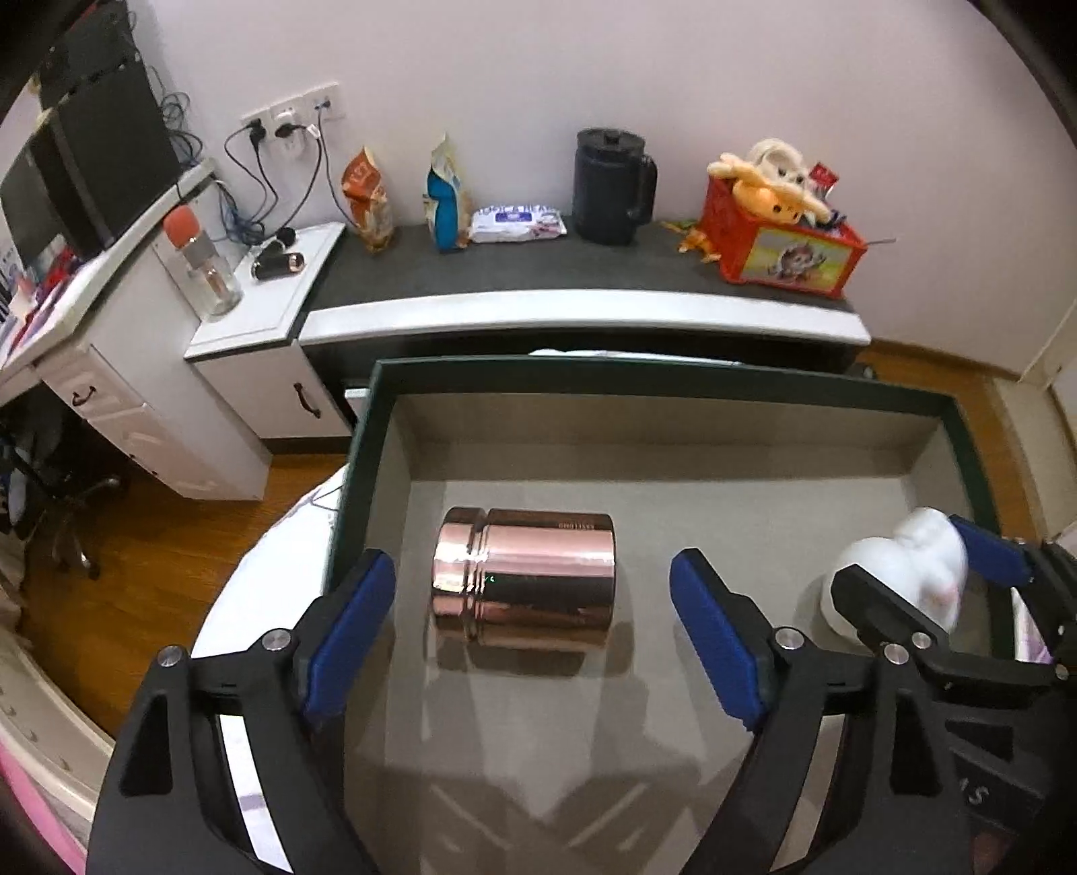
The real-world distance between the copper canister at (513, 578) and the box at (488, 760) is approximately eight centimetres.
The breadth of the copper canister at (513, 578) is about six centimetres.
